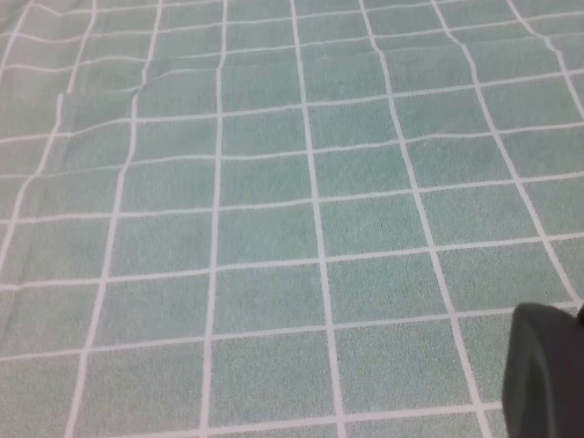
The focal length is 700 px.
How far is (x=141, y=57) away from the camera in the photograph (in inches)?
18.18

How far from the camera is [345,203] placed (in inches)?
13.15

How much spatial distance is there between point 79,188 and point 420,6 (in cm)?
25.8

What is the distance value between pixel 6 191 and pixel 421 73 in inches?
9.42

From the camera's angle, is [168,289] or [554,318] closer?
[554,318]

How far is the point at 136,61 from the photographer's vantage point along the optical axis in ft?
1.50

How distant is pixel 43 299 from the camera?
310 millimetres

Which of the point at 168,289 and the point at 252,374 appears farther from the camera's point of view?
the point at 168,289

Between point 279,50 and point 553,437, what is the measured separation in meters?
0.40

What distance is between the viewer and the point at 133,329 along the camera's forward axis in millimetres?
292

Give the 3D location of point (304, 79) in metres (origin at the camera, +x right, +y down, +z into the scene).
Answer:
(0.007, -0.084, 0.420)

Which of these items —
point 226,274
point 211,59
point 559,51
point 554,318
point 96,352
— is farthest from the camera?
point 211,59

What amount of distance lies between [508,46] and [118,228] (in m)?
0.25

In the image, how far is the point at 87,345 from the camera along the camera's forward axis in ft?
0.95

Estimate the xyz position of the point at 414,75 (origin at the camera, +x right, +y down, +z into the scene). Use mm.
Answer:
(71, -84, 408)

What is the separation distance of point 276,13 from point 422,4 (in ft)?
0.33

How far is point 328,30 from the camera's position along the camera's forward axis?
1.516 feet

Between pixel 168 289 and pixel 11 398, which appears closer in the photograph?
pixel 11 398

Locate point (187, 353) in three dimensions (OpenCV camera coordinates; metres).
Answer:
(-0.042, 0.054, 0.279)

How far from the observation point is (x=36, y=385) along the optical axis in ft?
0.91

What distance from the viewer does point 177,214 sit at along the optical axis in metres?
0.34

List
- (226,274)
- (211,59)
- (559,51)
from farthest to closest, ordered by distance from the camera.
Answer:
(211,59)
(559,51)
(226,274)

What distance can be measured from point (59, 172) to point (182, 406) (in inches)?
6.73
